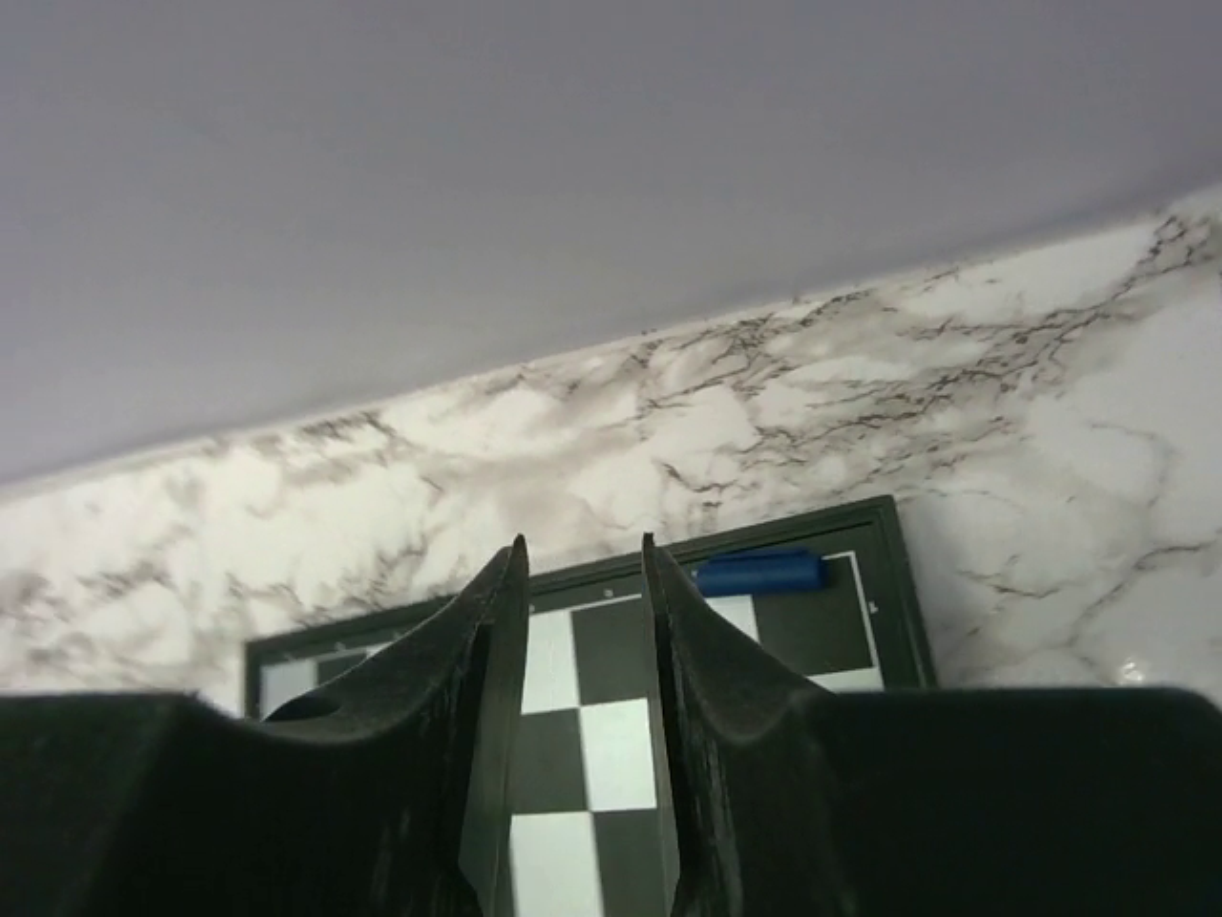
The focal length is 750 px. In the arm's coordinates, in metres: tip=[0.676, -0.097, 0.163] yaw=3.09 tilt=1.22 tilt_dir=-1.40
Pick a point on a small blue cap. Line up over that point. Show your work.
Small blue cap: at (762, 570)
Spot straight below the gripper: (780, 607)
Gap right in the picture: about -0.003 m
Gap up in the picture: about 0.012 m
Picture right, in the arm's axes = (cos(yaw), sin(yaw)) = (cos(3.09), sin(3.09)) = (-0.999, 0.052)
Picture up, in the arm's axes = (-sin(yaw), cos(yaw)) = (-0.052, -0.999)
Move = gap right * picture right + gap up * picture up = -0.003 * (-0.999, 0.052) + 0.012 * (-0.052, -0.999) = (0.002, -0.012) m
Goal = tip + move = (0.676, -0.097) + (0.002, -0.012) = (0.678, -0.109) m
Length of the move = sqrt(0.002^2 + (-0.012)^2) = 0.012 m
Lined up before moving (within 0.02 m)? 0.012 < 0.02, so yes
